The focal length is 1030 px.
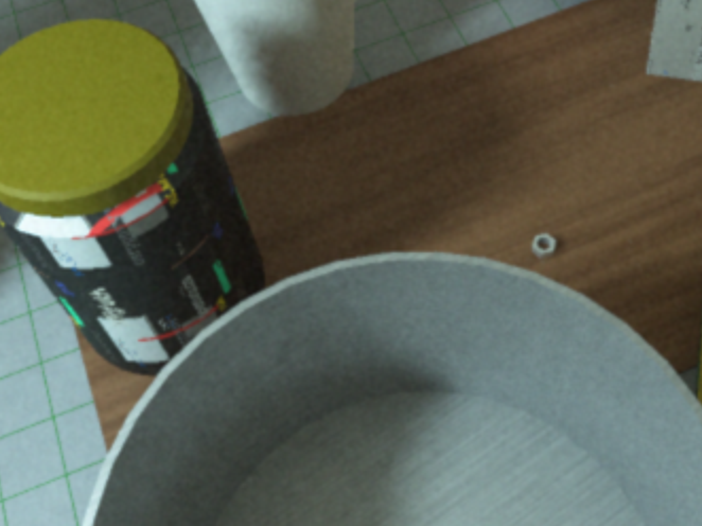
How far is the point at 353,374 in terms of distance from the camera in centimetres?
42.8

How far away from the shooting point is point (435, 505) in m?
0.427

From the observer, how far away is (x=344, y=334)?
0.397 meters

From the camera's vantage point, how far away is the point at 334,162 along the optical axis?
0.520 m

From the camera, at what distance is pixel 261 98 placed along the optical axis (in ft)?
1.734

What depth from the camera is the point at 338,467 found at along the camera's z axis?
0.439 m
